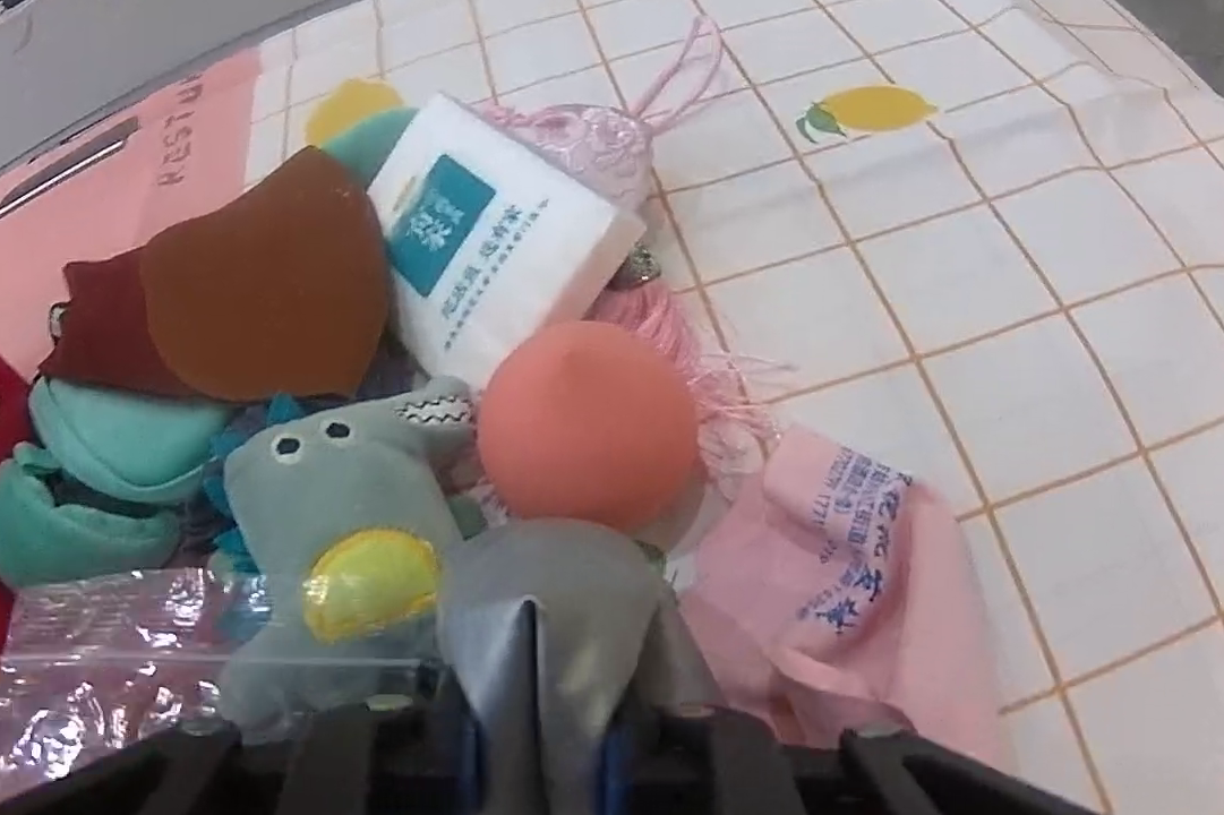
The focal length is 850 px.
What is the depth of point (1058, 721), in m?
0.154
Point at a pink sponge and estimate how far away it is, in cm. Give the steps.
Location: (590, 423)
Endpoints: (479, 408), (697, 438)
Span in pixels = sqrt((697 - 479)**2 + (438 - 408)**2) = 220 px
Real span ~ 5.3 cm
Distance = focal length * real span / span in pixels = 850 * 5.3 / 220 = 20.5 cm
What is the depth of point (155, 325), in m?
0.244
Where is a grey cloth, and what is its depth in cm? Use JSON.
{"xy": [558, 684], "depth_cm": 11.2}
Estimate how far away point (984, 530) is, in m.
0.183
